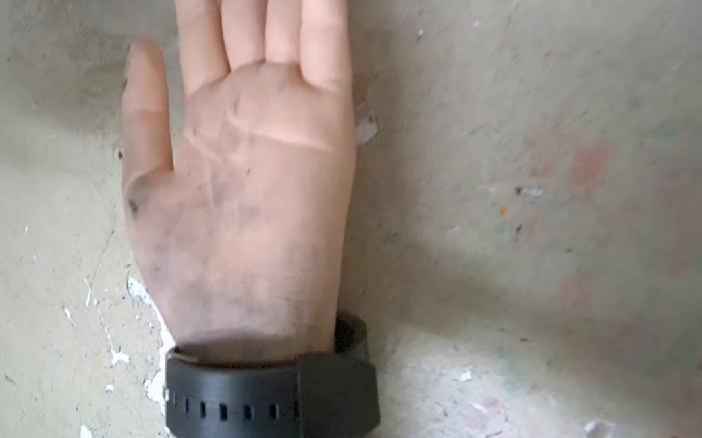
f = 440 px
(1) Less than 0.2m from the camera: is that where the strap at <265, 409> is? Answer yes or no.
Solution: Yes
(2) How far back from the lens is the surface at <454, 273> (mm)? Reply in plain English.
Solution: Seen from the camera, the surface at <454, 273> lies at a depth of 160mm.
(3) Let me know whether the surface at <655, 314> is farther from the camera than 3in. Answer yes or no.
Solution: Yes
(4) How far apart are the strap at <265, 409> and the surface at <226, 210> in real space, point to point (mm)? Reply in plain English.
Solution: The estimated distance from the surface at <226, 210> to the strap at <265, 409> is 59mm.
